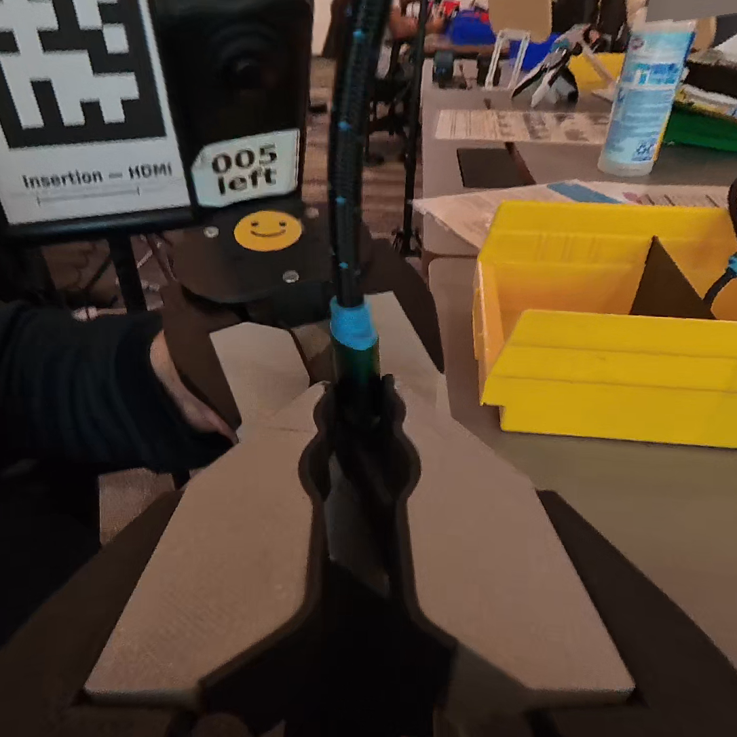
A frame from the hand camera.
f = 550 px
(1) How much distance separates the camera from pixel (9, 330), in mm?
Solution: Approx. 379 millimeters
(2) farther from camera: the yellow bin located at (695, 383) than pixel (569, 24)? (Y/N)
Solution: N
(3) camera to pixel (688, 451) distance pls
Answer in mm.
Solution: Approx. 381 millimeters
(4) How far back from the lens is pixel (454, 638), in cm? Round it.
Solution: Approx. 7 centimeters
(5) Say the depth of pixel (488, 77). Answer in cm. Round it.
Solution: Approx. 191 centimeters
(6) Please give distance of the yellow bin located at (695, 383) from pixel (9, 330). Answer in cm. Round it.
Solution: Approx. 46 centimeters
